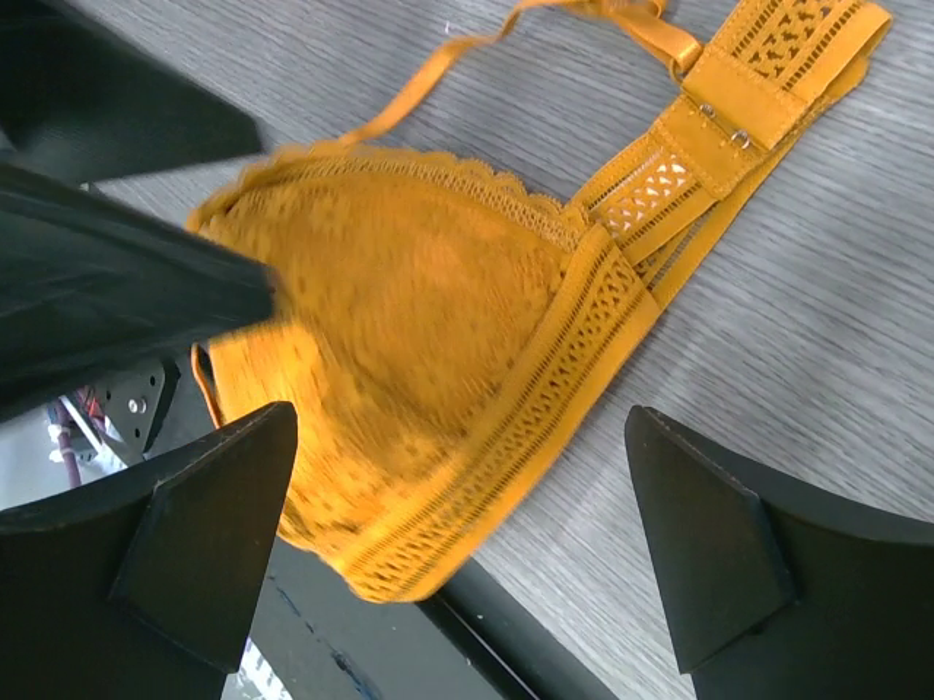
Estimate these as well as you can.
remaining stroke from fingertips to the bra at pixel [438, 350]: 2.9 centimeters.
